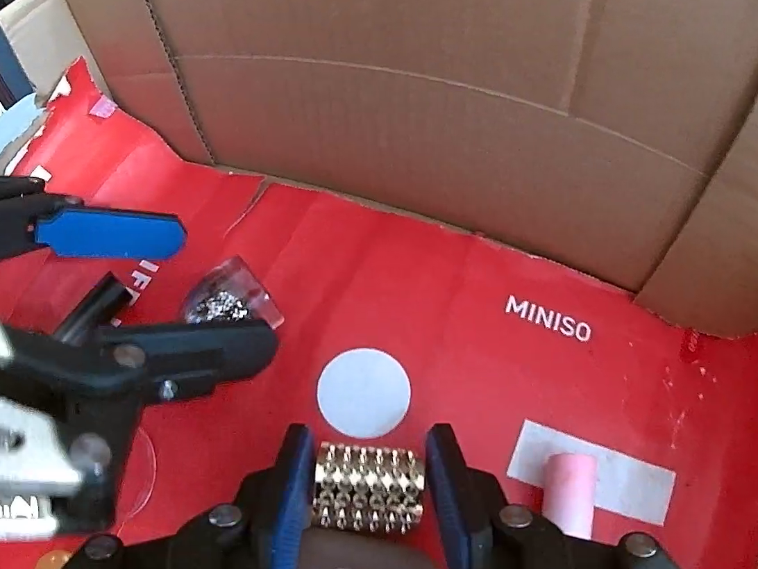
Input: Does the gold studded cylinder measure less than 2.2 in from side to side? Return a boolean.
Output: True
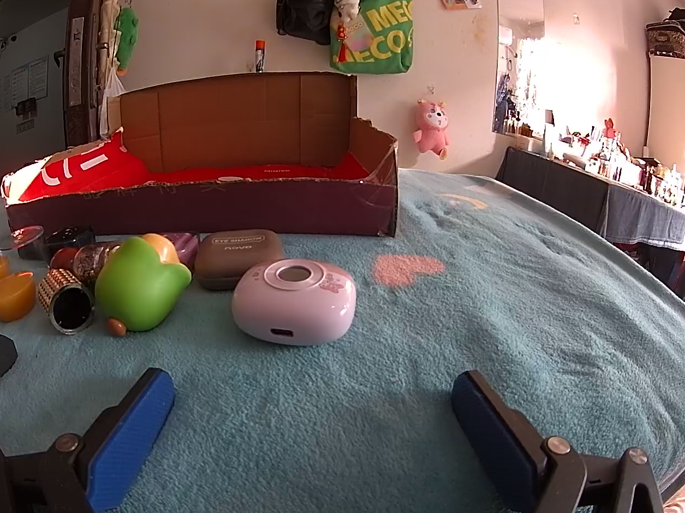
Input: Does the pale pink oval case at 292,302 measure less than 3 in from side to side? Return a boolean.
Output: True
